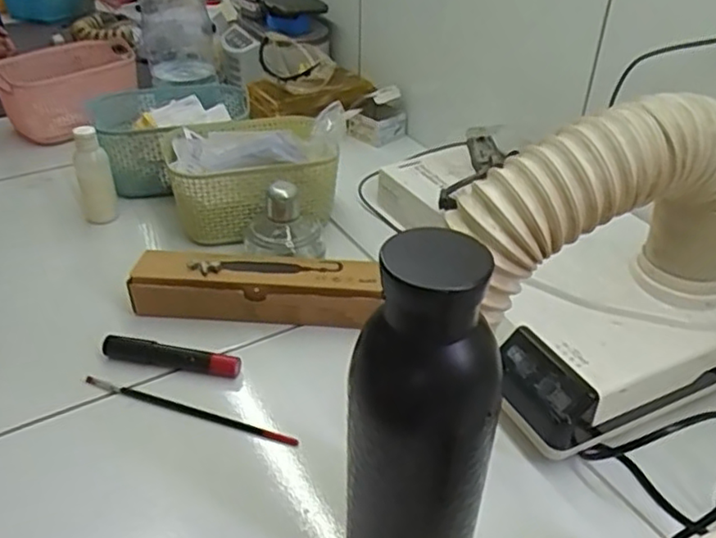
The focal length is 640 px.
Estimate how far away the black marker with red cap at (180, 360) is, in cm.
49.7
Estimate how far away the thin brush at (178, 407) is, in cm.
46.2
